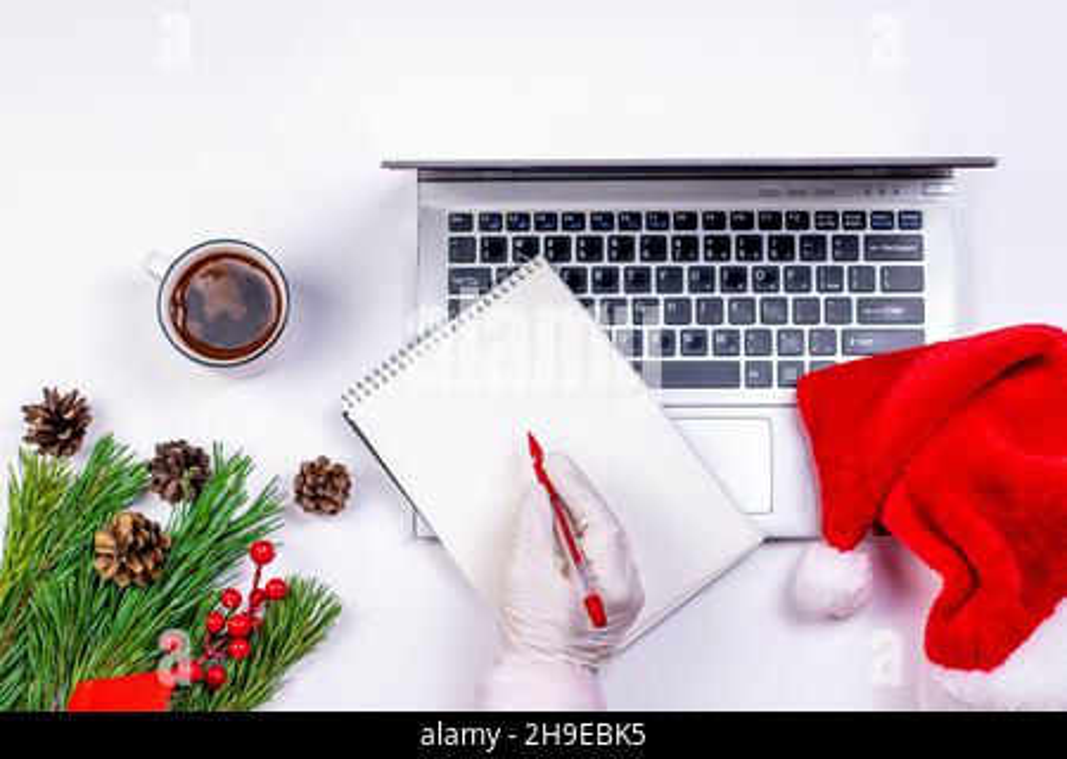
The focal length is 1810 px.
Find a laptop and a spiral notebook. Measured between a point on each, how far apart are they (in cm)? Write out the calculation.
Laptop: pixel (712, 281), depth ~ 104.1 cm
Spiral notebook: pixel (572, 411), depth ~ 104.1 cm
Difference in the image plane ~ 11.0 cm
Depth difference = 104.1 - 104.1 = 0.0 cm
Total distance = sqrt(difference in the image plane**2 + depth difference**2) = sqrt(11.0**2 + 0.0**2) = 11.0 cm
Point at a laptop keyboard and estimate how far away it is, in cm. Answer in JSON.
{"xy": [714, 285], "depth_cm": 104.1}
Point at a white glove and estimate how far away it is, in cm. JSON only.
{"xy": [558, 603], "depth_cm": 100.9}
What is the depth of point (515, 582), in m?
1.01
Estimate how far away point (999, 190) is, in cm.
106.1
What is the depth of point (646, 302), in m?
1.04
